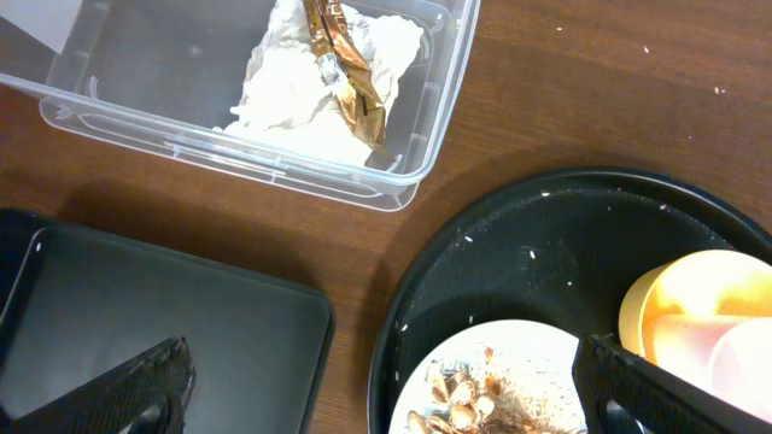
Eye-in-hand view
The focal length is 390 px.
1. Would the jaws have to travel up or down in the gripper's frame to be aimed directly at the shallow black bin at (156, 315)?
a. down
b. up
a
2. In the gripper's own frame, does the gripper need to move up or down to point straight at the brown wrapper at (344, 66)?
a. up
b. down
a
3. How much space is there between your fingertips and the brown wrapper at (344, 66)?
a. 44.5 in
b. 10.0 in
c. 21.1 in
b
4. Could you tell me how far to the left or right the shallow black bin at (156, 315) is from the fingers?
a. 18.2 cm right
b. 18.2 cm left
b
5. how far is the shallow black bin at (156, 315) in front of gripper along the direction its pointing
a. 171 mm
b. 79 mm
a
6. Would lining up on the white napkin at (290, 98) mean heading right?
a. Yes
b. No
b
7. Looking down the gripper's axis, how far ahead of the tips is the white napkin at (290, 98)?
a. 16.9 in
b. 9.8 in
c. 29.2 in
b
